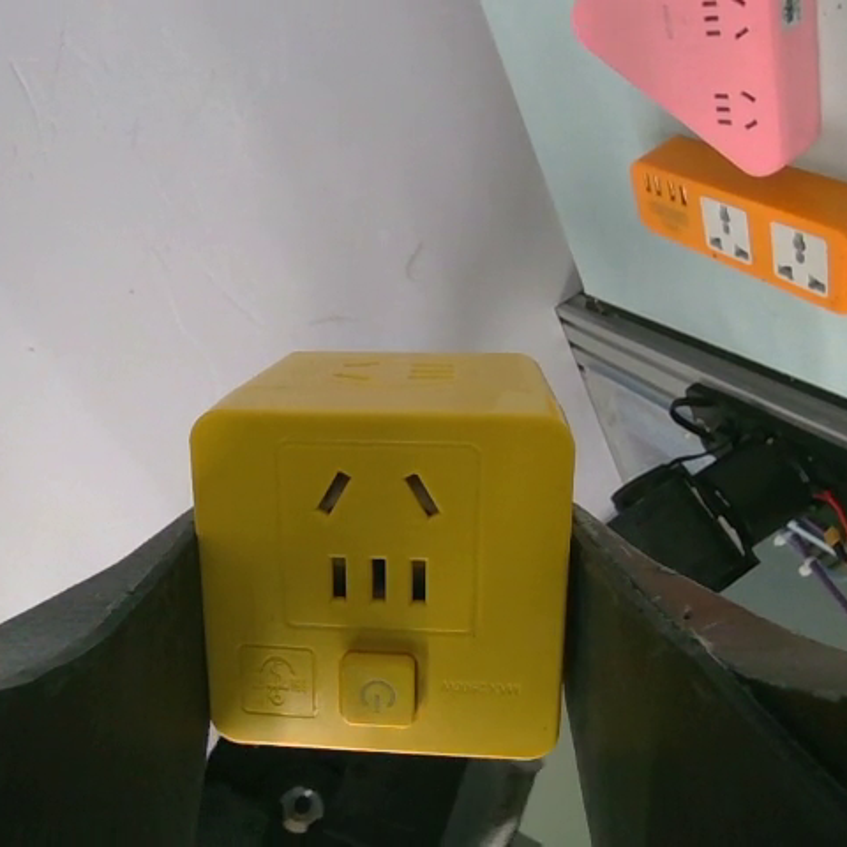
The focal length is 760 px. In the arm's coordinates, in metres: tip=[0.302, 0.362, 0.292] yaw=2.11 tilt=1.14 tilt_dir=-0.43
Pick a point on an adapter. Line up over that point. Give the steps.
Adapter: pixel (382, 551)
Where the gripper would land: right of the image
Error right in the image ~ 0.006 m, after correcting for the viewing angle (in raw pixels, the point is left of the landing spot)
Error up in the image ~ 0.029 m
Image right, in the arm's axes = (cos(yaw), sin(yaw)) = (cos(2.11), sin(2.11)) = (-0.513, 0.858)
Image up, in the arm's axes = (-sin(yaw), cos(yaw)) = (-0.858, -0.513)
Move = error right * image right + error up * image up = 0.006 * (-0.513, 0.858) + 0.029 * (-0.858, -0.513) = (-0.028, -0.010) m
New position = tip + move = (0.302, 0.362) + (-0.028, -0.010) = (0.274, 0.352) m
Distance to move = sqrt((-0.028)**2 + (-0.010)**2) = 0.030 m
Lined up before moving (within 0.02 m)? 0.030 >= 0.02, so no
